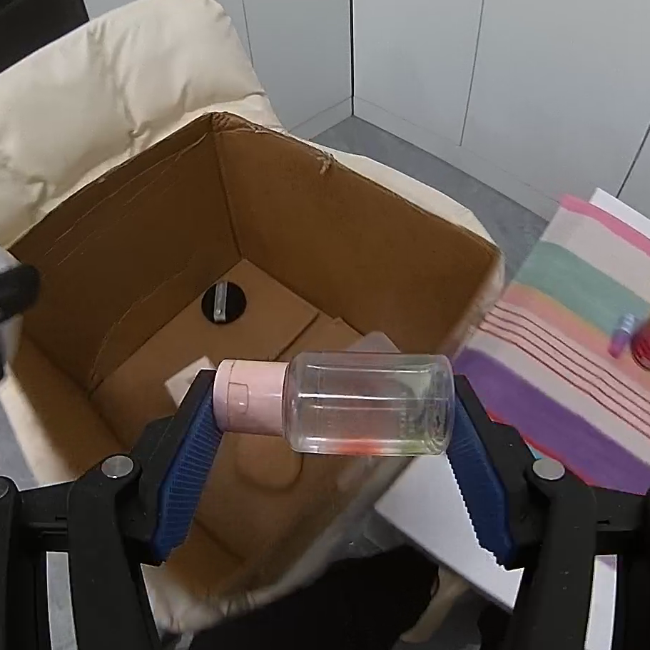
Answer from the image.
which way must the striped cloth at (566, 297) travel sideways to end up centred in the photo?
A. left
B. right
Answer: A. left
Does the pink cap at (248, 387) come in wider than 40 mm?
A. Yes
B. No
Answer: B. No
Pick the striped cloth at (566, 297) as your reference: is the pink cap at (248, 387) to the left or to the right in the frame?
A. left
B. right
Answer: A. left
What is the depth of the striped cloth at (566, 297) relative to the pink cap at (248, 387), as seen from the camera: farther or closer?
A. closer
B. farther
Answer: B. farther
